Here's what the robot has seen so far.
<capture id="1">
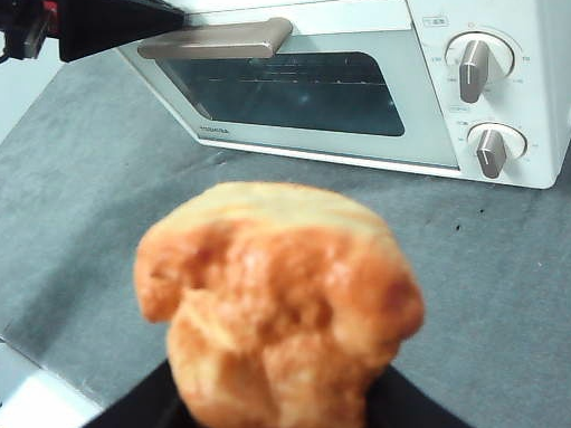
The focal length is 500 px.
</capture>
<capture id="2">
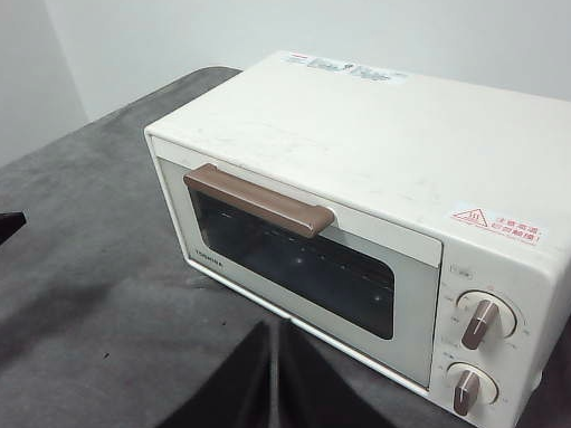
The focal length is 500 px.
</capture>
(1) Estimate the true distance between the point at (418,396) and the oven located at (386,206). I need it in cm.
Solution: Approx. 20.4 cm
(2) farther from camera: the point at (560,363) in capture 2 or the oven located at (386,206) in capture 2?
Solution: The point at (560,363) in capture 2
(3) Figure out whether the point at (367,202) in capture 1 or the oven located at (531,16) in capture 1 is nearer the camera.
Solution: The oven located at (531,16) in capture 1
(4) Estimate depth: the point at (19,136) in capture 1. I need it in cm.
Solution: Approx. 82.8 cm
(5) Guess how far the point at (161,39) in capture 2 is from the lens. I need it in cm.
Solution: Approx. 113.8 cm
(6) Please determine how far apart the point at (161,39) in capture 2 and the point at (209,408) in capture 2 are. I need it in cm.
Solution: Approx. 117.1 cm
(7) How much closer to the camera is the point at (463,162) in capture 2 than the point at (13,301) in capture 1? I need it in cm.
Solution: 22.9 cm
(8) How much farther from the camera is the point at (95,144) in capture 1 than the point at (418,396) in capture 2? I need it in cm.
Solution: 26.0 cm
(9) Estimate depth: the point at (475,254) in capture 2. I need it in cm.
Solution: Approx. 30.4 cm
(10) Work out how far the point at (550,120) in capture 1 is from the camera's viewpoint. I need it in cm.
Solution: Approx. 30.8 cm
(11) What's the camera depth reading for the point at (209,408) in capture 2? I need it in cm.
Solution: Approx. 8.1 cm
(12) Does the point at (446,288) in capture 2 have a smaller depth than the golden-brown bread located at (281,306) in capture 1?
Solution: No
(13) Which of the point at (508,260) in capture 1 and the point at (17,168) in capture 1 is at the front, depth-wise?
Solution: The point at (508,260) in capture 1
